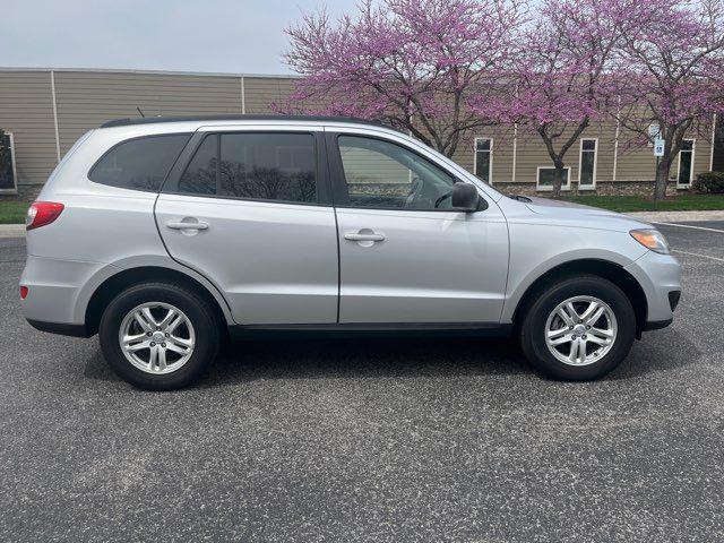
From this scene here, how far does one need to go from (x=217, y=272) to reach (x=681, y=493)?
2.88 m

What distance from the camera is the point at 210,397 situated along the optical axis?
13.3 feet

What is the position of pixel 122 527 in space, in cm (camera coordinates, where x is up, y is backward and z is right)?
(-109, -262, -102)

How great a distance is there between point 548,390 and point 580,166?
22.0 meters

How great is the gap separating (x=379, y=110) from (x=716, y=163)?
16.7 metres

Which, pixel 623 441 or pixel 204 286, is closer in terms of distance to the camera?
pixel 623 441

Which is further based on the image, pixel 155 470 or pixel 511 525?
pixel 155 470

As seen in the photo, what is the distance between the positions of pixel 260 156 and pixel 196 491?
2.22 meters

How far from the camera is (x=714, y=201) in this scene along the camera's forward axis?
20656mm

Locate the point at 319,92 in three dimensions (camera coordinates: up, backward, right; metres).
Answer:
(5.59, -19.16, -1.32)

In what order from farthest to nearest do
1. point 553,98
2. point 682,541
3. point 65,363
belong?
point 553,98 > point 65,363 > point 682,541

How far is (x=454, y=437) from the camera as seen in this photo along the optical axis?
344cm

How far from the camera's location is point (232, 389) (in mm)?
4191

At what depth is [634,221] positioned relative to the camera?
451 cm

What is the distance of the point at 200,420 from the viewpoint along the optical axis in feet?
12.1

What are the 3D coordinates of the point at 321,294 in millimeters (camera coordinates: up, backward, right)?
(-154, -4086, -267)

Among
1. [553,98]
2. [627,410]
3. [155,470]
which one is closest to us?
[155,470]

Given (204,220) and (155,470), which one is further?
(204,220)

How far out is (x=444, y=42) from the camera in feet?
55.0

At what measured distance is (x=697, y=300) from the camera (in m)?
6.71

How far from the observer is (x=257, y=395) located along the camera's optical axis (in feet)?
13.4

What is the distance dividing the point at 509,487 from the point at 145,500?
5.58 feet

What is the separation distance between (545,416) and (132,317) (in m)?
2.70
